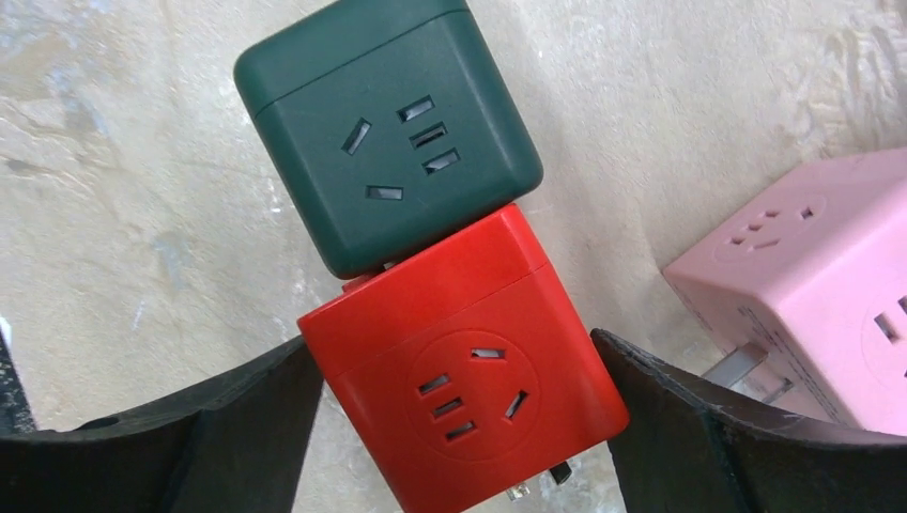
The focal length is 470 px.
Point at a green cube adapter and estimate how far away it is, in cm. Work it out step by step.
Position in the image: (387, 135)
Edge pixels: (280, 175), (495, 66)
Size in the image = sqrt((495 - 280)^2 + (175 - 66)^2) = 241 px
Real size: about 5.4 cm
Distance from the camera = focal length * real size / size in the image = 470 * 5.4 / 241 = 10.5 cm
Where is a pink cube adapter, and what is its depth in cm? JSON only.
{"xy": [825, 277], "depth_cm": 10.3}
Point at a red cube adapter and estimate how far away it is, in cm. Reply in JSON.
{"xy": [466, 369], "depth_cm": 10.4}
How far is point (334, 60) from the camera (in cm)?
10.0
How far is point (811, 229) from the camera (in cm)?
11.4
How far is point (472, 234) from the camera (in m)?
0.101
